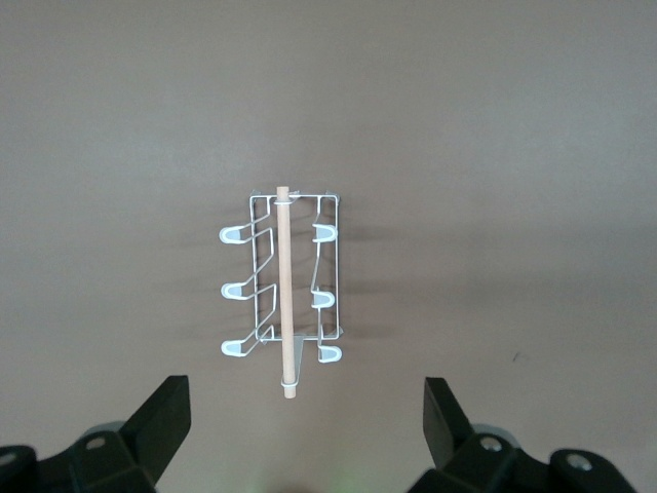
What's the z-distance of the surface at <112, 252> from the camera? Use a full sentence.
Measured from the camera, the surface at <112, 252> is 24.6 in away.
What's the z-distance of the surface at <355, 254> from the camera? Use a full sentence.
Measured from the camera, the surface at <355, 254> is 24.8 in away.
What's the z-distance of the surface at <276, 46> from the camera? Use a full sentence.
Measured from the camera, the surface at <276, 46> is 22.8 in away.
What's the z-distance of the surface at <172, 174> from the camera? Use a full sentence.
Measured from the camera, the surface at <172, 174> is 23.9 in away.
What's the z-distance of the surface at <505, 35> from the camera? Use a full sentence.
Measured from the camera, the surface at <505, 35> is 22.9 in away.
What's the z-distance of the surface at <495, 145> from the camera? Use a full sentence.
Measured from the camera, the surface at <495, 145> is 23.9 in away.
